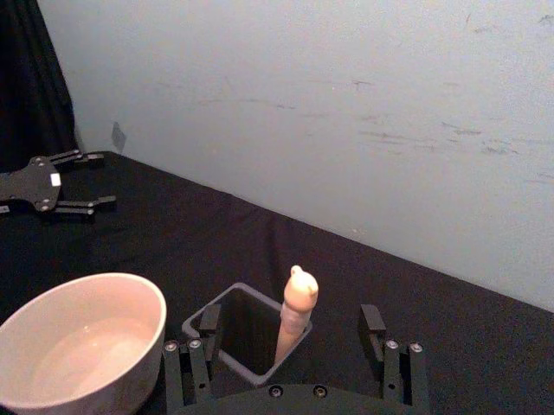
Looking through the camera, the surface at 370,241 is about 489 mm away.
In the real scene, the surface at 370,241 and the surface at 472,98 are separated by 225 mm, point to point.
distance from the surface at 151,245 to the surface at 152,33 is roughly 382 mm
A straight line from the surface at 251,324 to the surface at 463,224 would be 296 mm long.
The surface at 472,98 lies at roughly 345 mm from the camera.
